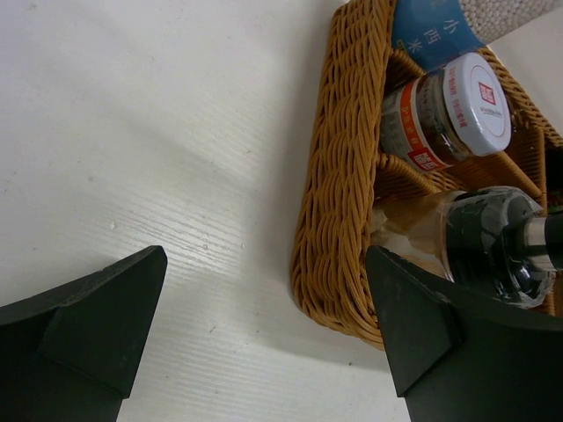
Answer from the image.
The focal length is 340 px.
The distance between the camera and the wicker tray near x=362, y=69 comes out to 226mm.
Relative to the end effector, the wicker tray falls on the right.
